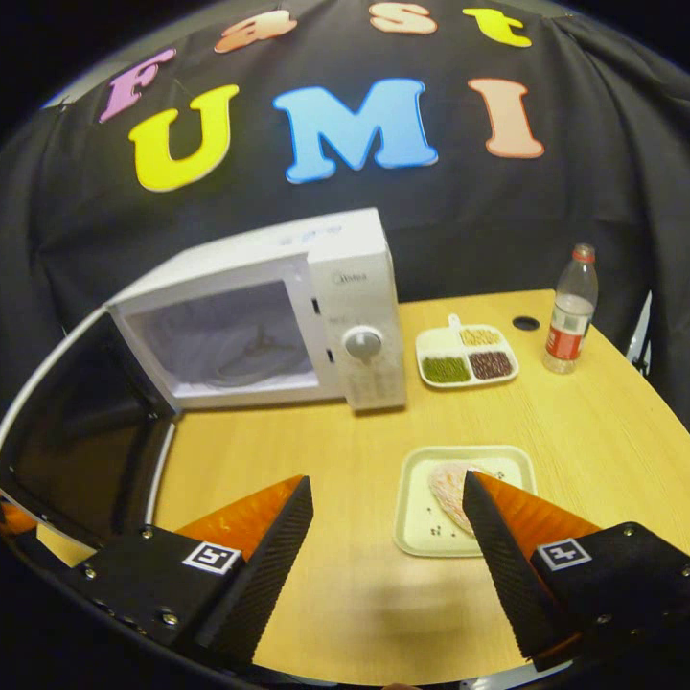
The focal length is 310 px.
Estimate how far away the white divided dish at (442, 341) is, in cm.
54.3
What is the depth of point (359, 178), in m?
0.584
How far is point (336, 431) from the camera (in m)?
0.410
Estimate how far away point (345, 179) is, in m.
0.582
